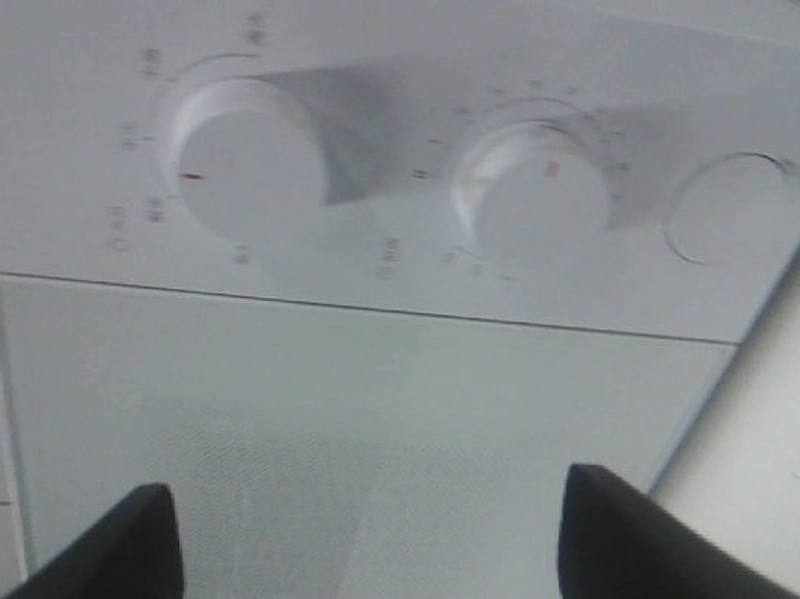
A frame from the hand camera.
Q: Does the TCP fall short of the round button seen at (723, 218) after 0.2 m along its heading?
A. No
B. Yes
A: A
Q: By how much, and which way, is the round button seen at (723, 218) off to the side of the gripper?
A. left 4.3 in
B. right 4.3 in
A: B
